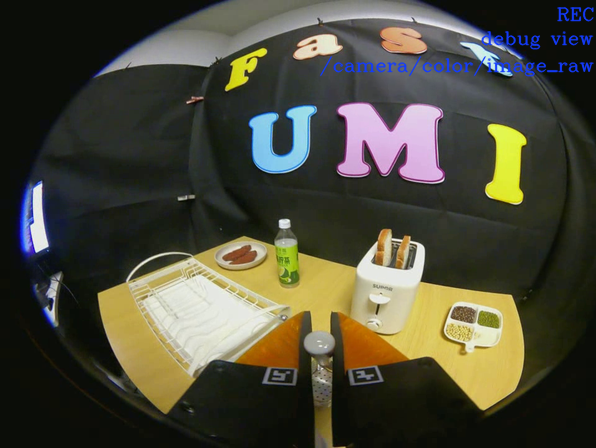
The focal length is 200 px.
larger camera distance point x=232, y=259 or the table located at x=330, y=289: Point x=232, y=259.
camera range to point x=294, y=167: 71.2 cm.
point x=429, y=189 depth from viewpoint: 50.6 cm.
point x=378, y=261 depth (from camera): 36.8 cm.
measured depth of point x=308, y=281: 57.3 cm.
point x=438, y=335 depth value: 29.0 cm.
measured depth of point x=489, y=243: 43.3 cm.
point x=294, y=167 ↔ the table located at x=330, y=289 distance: 49.1 cm.
